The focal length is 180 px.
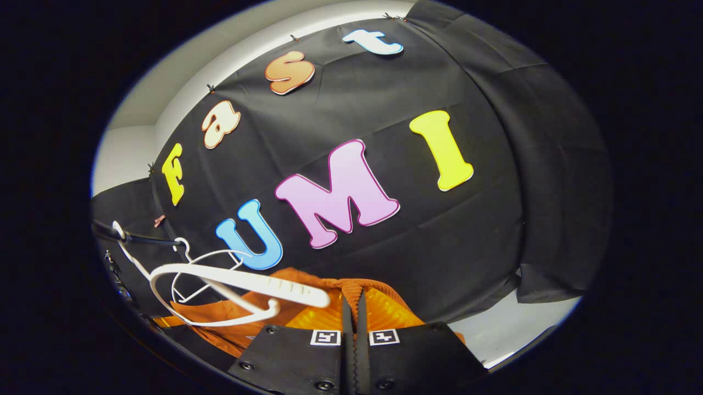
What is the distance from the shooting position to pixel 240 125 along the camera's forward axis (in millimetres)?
537

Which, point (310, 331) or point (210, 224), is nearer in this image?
point (310, 331)

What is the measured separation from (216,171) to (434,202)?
2.850ft

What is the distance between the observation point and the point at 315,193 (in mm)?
562

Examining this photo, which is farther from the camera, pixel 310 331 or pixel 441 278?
pixel 441 278

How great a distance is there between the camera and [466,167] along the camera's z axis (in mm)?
516

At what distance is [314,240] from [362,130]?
1.473 ft

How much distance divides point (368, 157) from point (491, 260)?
2.537ft

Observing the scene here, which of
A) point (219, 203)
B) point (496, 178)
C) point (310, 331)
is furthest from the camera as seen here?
point (219, 203)

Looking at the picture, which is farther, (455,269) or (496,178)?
(455,269)

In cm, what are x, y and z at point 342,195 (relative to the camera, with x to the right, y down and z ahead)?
(-3.1, -2.5, 55.7)

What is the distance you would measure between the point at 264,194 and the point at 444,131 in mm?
679

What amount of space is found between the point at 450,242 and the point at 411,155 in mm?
386

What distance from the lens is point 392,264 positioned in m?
0.593

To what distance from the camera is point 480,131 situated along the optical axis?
0.486m

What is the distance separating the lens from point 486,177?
517mm

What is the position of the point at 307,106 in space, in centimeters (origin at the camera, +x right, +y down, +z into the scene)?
(-15.8, -37.9, 51.7)

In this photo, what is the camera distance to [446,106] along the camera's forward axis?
482 millimetres

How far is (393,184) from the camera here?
1.779ft

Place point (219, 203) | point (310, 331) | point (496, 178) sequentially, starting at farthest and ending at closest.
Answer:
point (219, 203), point (496, 178), point (310, 331)

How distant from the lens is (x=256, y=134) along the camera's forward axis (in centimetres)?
54.1

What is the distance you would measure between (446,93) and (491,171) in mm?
381

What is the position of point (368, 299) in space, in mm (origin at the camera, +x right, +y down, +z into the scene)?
(11, 79, 107)
